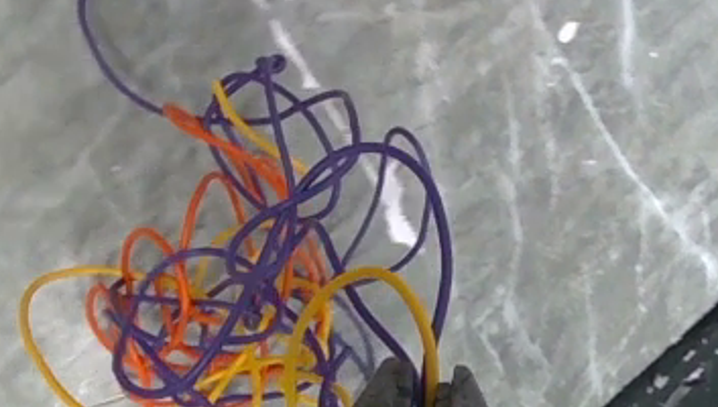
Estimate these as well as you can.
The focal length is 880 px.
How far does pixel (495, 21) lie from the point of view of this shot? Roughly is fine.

The camera is 29 cm from pixel (495, 21).

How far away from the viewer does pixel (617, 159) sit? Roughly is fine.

That's 32 cm.

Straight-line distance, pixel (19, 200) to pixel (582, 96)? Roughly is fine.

Best guess: 18 cm.

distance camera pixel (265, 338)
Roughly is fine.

The depth is 27 cm.

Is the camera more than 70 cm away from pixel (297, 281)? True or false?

False

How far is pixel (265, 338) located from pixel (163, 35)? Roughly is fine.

That's roughly 9 cm.

